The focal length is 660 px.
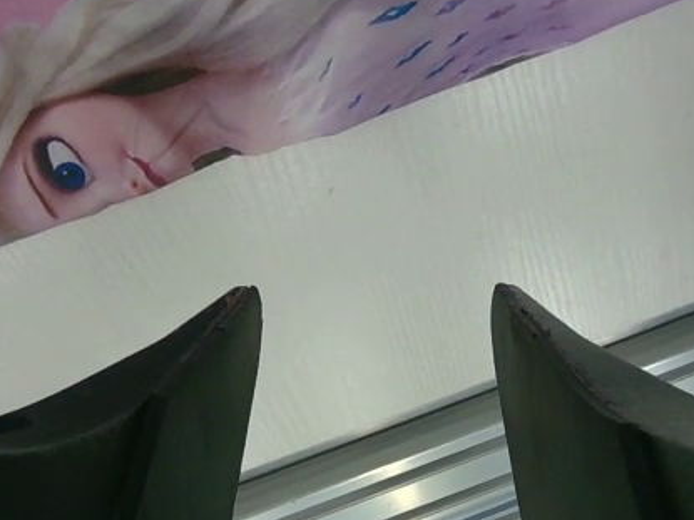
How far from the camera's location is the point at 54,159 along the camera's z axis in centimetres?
22.1

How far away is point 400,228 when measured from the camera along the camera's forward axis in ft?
0.866

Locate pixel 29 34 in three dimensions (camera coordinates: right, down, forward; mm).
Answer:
(-99, -70, 200)

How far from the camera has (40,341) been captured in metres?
0.263

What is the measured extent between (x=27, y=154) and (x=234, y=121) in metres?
0.070

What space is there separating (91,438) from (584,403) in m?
0.058

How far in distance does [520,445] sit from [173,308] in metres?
0.178

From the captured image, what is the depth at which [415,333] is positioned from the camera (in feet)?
0.969

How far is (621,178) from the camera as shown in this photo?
0.887 ft

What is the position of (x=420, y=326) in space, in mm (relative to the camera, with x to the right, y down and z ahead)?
(33, 29, 293)

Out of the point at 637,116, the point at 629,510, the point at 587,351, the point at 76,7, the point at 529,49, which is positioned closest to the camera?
the point at 629,510

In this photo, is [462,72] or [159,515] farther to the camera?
[462,72]

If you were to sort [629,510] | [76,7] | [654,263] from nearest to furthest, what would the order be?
[629,510]
[76,7]
[654,263]

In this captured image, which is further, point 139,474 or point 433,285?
point 433,285

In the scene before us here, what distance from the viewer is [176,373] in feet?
0.313

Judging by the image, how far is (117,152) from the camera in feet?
0.730

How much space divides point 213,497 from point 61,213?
0.506 feet

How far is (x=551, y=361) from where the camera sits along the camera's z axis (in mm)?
98

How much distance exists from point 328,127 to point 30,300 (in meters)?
0.131

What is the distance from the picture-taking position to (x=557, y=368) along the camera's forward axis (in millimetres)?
96

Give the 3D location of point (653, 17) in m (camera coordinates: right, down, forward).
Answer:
(0.115, -0.091, 0.234)

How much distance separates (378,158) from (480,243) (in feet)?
0.203

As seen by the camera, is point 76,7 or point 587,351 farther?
point 76,7
